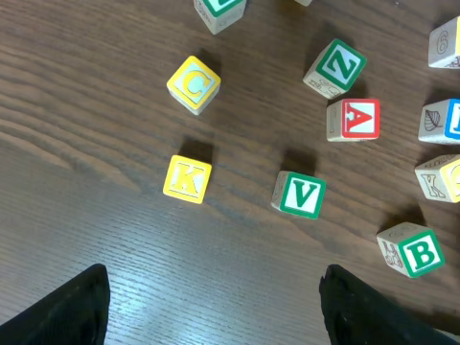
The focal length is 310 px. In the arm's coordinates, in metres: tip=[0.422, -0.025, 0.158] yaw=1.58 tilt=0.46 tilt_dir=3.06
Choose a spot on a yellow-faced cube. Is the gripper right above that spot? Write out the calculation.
Yellow-faced cube: at (186, 182)
Spot straight below the gripper: (202, 214)
Gap right in the picture ≈ -0.012 m
Gap up in the picture ≈ 0.027 m
Picture right, in the arm's axes = (cos(yaw), sin(yaw)) = (cos(1.58), sin(1.58)) = (-0.009, 1.000)
Picture up, in the arm's axes = (-sin(yaw), cos(yaw)) = (-1.000, -0.009)
Move = gap right × picture right + gap up × picture up = -0.012 × (-0.009, 1.000) + 0.027 × (-1.000, -0.009) = (-0.027, -0.012) m
Goal = tip + move = (0.422, -0.025) + (-0.027, -0.012) = (0.395, -0.037) m
Length of the move = √((-0.027)² + (-0.012)²) = 0.030 m
Lined up (within 0.02 m)? 0.030 ≥ 0.02, so no
